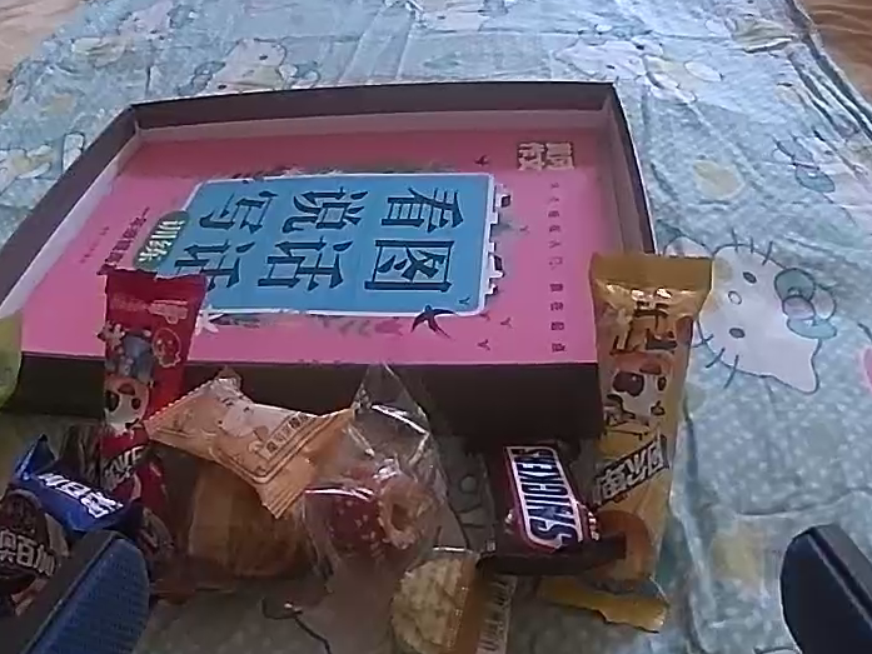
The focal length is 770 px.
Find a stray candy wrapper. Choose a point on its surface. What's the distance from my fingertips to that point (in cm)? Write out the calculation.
Where the fingertips would meet: at (475, 525), depth ≈ 12.9 cm
Stray candy wrapper: at (648, 299), depth ≈ 24.1 cm
Ahead = object depth - fingertip depth = 24.1 - 12.9 = 11.2 cm
Right of the fingertips ≈ 5.6 cm
Down from the fingertips ≈ -4.1 cm
Straight-line distance = sqrt(ahead^2 + right^2 + down^2) = sqrt(11.2^2 + 5.6^2 + (-4.1)^2) = 13.2 cm
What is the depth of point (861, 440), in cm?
26.3
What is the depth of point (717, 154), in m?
0.428
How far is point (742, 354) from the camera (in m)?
0.306
